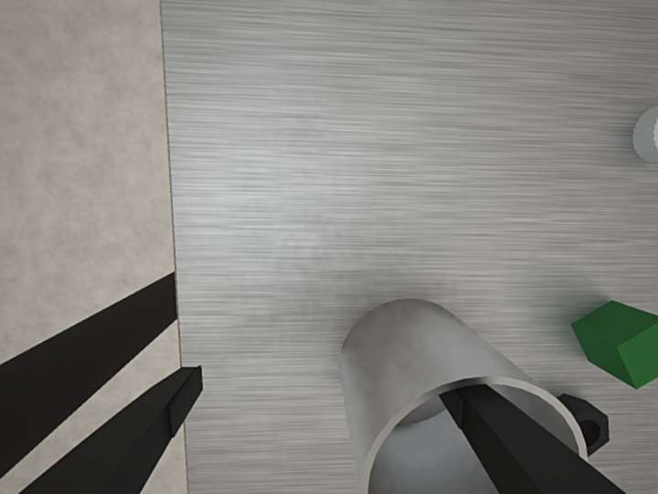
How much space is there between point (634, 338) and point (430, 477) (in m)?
0.140

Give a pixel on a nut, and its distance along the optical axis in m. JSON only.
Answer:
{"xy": [590, 427], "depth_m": 0.210}

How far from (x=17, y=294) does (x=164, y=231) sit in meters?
0.527

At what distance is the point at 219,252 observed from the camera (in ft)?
0.615

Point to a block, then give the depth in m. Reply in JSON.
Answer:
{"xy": [620, 342], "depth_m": 0.178}

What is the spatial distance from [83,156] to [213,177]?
1.077 metres

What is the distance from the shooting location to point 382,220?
0.190 m

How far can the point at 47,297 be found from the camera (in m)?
1.025

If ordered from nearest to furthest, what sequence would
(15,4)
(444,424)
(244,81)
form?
1. (244,81)
2. (444,424)
3. (15,4)

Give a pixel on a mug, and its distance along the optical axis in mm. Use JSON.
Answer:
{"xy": [414, 370], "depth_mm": 125}

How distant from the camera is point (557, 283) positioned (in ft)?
0.668

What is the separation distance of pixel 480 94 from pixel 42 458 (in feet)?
5.533

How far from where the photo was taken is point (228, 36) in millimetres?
169

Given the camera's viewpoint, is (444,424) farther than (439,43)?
Yes

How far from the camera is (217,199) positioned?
0.599 feet

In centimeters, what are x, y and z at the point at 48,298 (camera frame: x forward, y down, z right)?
(102.6, 17.1, -92.9)

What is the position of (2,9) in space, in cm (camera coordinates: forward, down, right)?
(89.1, -68.3, -94.1)

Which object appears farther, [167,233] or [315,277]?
[167,233]

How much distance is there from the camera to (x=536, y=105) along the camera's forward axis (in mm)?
185

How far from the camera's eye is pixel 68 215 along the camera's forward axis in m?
0.989
